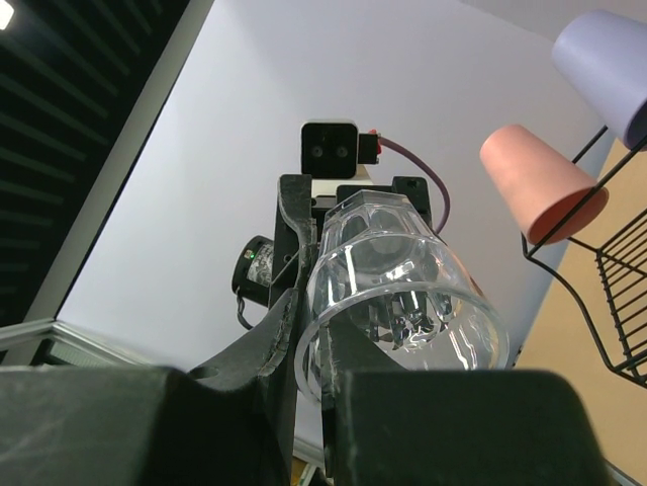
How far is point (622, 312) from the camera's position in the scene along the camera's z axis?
59.3 cm

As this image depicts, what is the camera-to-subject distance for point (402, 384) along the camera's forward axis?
0.110 ft

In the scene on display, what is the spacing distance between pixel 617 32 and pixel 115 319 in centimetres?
93.3

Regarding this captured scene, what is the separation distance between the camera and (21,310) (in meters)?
2.727

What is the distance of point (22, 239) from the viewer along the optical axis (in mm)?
2519

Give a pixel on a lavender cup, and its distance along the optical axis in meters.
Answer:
(604, 56), 0.347 meters

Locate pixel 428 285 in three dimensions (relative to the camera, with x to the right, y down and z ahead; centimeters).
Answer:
(3.0, 1.2, 11.8)

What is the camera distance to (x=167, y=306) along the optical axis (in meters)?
0.856

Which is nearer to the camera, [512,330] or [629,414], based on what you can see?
[629,414]

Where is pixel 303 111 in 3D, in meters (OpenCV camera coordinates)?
(-0.047, -0.288, 0.859)

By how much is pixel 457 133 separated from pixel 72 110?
2522 mm

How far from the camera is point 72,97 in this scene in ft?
7.929

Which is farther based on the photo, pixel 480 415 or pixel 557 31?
pixel 557 31

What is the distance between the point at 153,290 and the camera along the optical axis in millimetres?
852

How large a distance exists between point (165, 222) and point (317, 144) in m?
0.657

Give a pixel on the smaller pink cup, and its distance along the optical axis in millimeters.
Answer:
(541, 182), 393 millimeters

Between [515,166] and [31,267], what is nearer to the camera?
[515,166]

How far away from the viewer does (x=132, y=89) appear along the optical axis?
280.9 centimetres

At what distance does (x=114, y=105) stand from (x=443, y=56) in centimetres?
259.5
